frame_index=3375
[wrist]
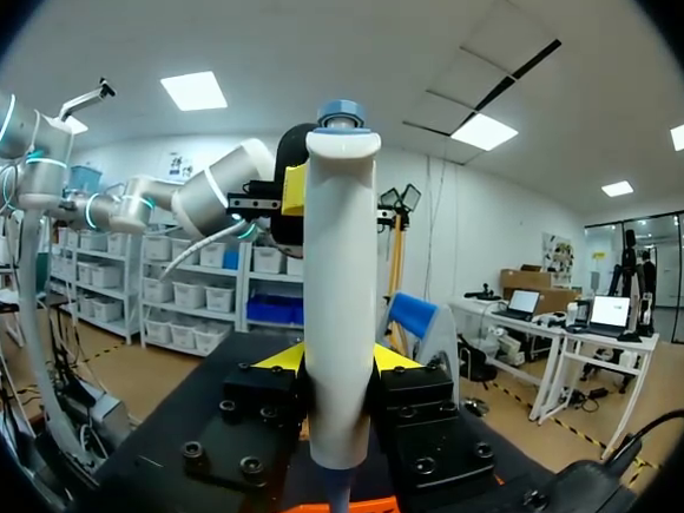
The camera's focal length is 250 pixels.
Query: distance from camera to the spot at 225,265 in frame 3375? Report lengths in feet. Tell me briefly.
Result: Approximately 7.1 ft.
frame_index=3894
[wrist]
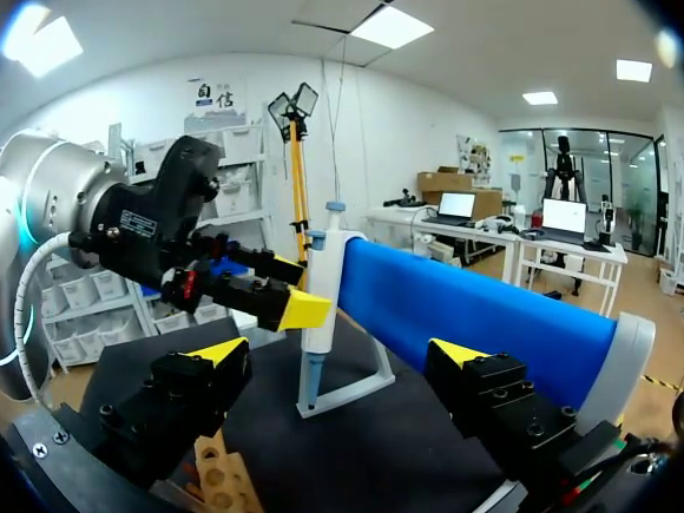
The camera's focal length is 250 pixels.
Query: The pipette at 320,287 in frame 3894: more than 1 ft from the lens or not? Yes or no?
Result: No
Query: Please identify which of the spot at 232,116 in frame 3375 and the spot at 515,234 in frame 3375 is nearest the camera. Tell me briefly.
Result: The spot at 232,116 in frame 3375 is closest.
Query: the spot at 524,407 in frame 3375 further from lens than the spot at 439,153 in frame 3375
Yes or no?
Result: No
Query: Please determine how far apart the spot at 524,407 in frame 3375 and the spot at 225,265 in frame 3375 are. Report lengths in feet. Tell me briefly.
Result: I'd say 9.8 ft.
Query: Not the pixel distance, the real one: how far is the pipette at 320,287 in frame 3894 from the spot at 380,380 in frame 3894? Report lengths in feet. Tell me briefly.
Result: Roughly 0.8 ft.
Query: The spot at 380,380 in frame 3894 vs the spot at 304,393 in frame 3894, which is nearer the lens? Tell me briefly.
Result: the spot at 304,393 in frame 3894
